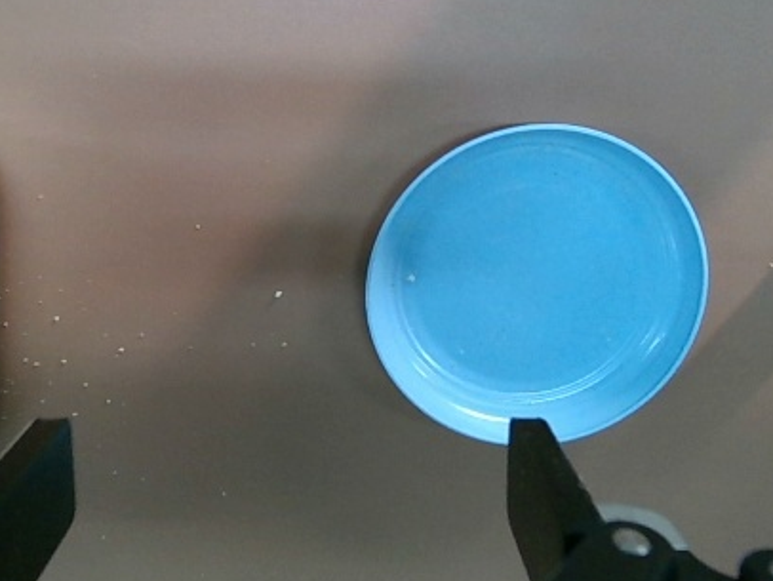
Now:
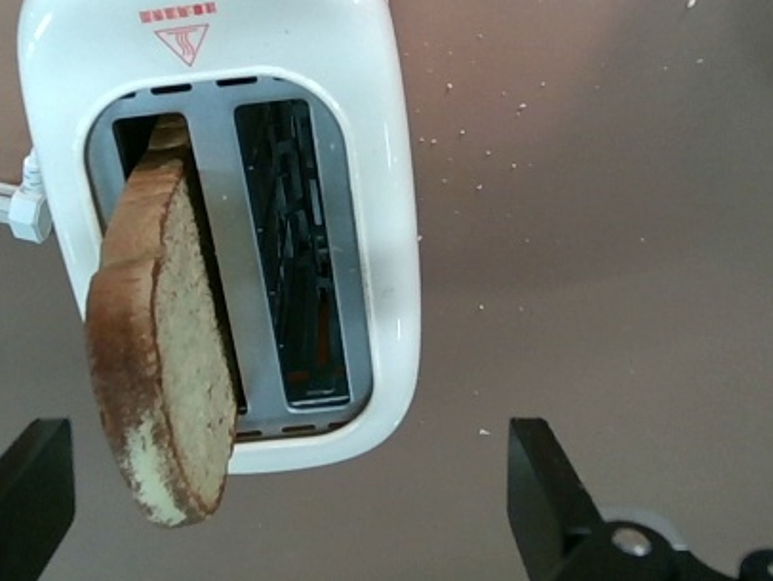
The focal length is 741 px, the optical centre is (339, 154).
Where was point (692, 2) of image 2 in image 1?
[279, 294]
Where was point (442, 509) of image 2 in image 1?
out of view
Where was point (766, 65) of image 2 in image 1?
[342, 360]
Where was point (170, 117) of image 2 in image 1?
out of view
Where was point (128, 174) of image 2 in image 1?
out of view
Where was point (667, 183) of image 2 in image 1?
[249, 446]
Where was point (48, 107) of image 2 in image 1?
out of view
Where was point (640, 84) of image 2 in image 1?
[229, 353]
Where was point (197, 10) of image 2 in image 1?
out of view
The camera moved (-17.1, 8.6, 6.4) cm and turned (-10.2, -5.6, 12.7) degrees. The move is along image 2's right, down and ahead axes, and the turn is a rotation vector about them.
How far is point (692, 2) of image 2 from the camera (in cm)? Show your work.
In image 1: (279, 294)
Lens distortion: small
Without the rotation = (279, 294) rotated by (10.2, 5.6, -12.7) degrees = (369, 163)
Disparity in x = 369 − 692 = -323 px
Pixels from centre = 369 − 339 = 30 px
Depth = (focal length × move right − pixels from centre × move ahead) ÷ disparity = (741 × (-17.1) − 30 × 6.4) ÷ (-323) = (-12671.1 − 192) ÷ (-323) = -12863.1 ÷ (-323) = 39.8 cm
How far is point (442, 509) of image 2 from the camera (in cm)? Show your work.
In image 1: out of view, so can't triangulate
Estimated depth ≈ 52.7 cm
